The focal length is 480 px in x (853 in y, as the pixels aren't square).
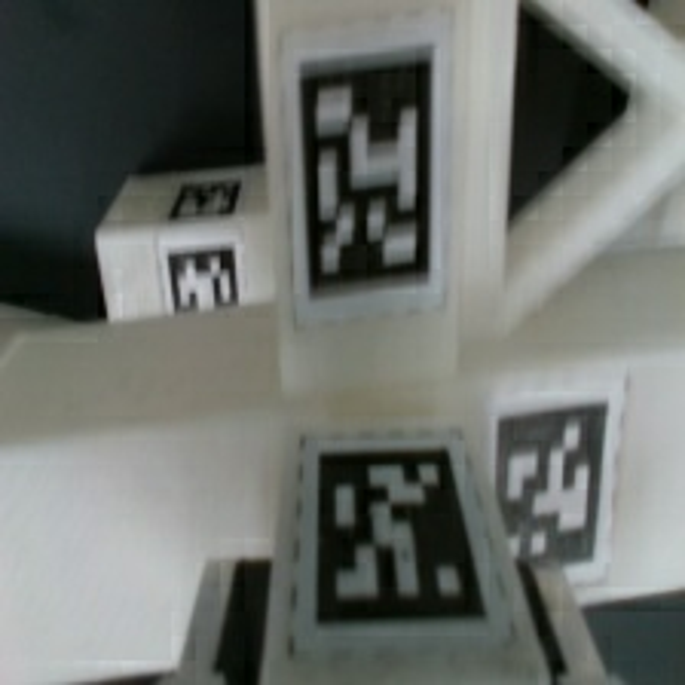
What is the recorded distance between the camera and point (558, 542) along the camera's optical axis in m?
0.09

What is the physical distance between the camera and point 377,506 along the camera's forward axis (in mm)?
66

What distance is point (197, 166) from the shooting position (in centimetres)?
16.2

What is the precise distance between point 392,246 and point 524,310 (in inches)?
1.09

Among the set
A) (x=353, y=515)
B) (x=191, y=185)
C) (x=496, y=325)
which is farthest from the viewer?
(x=191, y=185)

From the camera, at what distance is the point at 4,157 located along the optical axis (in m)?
0.16

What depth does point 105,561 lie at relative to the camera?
0.269ft

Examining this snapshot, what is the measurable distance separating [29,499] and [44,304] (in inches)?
4.16

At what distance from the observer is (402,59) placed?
0.222 feet

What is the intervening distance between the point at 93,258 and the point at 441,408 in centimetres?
13.6

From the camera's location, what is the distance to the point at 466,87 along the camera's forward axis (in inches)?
2.99

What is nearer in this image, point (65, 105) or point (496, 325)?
point (496, 325)

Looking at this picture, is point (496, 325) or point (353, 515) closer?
point (353, 515)

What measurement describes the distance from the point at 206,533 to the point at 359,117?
4.6 centimetres

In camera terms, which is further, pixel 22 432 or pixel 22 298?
pixel 22 298

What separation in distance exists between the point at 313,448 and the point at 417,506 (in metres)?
0.02

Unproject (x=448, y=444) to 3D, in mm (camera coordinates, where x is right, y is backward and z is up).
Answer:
(16, -77, -10)

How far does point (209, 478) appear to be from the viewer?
80 mm

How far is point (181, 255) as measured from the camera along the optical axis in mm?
138

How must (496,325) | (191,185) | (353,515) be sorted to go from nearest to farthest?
(353,515) < (496,325) < (191,185)

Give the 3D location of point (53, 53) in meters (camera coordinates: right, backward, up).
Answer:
(-0.092, -0.152, 0.050)

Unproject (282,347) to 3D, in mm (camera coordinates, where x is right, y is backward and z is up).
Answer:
(-10, -76, -1)

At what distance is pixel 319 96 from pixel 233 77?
0.328 ft
